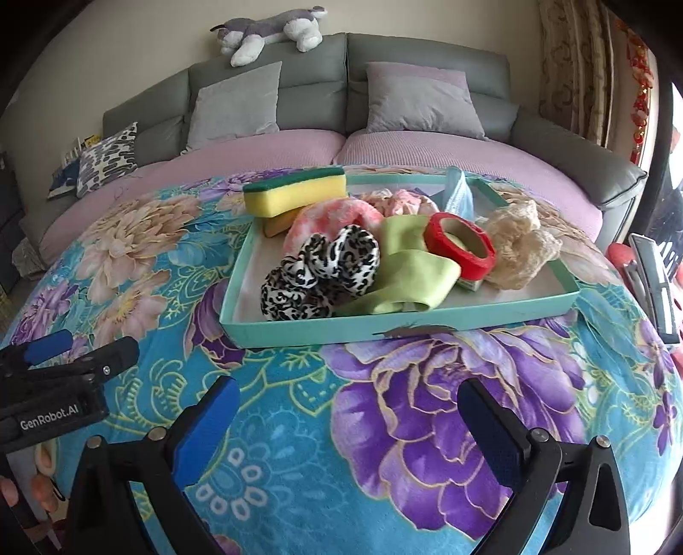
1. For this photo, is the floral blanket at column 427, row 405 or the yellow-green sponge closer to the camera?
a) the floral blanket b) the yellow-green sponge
a)
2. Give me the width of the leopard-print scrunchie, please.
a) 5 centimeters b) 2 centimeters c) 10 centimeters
a)
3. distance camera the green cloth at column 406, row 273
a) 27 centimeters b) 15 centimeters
b)
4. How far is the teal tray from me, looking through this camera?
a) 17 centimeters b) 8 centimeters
a)
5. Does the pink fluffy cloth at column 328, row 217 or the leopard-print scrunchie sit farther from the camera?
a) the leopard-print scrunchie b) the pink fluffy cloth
b)
